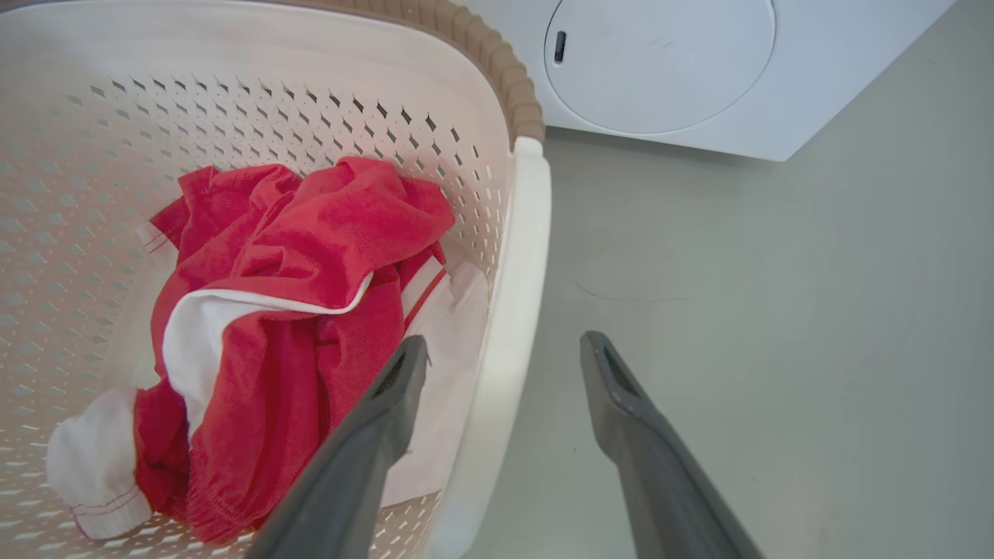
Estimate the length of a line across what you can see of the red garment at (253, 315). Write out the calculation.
Actual size ≈ 17.6 cm
Edges: (143, 492), (352, 158)
Size in pixels = √((352 - 143)² + (492 - 158)²) = 394 px
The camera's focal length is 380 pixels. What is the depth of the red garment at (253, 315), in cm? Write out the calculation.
Depth = focal length · actual size / size in pixels = 380 · 17.6 / 394 = 17.0 cm
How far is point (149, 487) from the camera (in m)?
0.152
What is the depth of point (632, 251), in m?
0.265
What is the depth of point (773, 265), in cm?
25.4
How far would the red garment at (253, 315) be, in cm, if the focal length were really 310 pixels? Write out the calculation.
Depth = focal length · actual size / size in pixels = 310 · 17.6 / 394 = 13.8 cm
